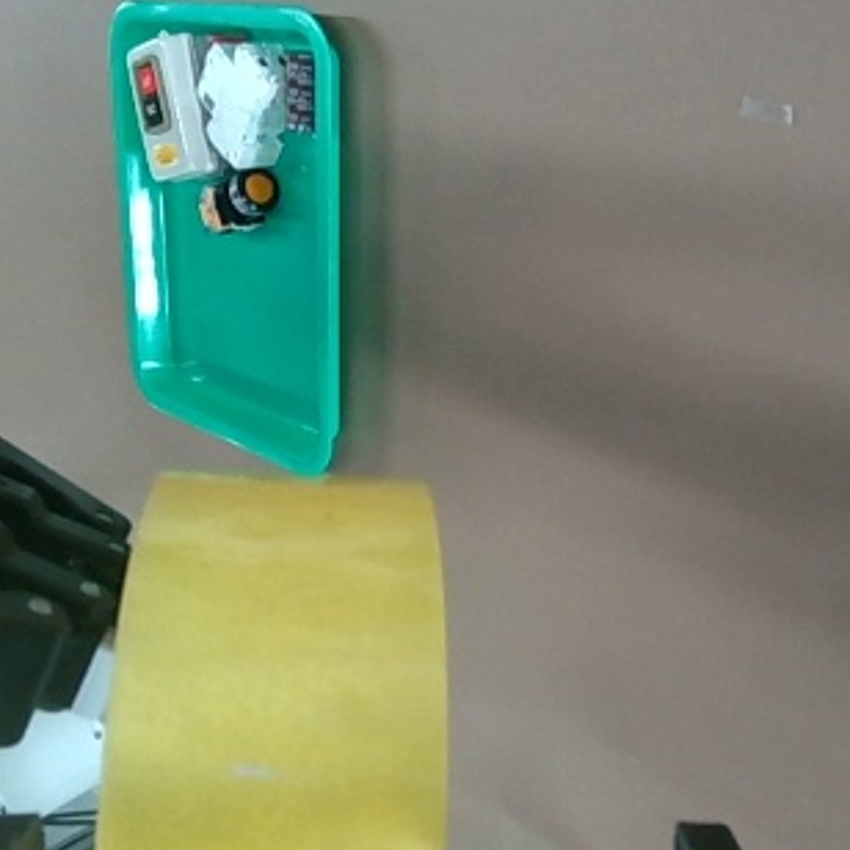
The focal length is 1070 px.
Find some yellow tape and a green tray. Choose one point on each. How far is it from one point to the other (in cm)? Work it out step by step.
Yellow tape: at (271, 837), depth ≈ 16.4 cm
Green tray: at (233, 315), depth ≈ 88.3 cm
Offset across the image ≈ 22.7 cm
Depth offset = 88.3 - 16.4 = 71.9 cm
Straight-line distance = √(offset across the image² + depth offset²) = √(22.7² + 71.9²) = 75.4 cm
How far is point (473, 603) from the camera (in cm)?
77.7
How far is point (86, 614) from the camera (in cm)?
22.0
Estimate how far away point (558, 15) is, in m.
0.593
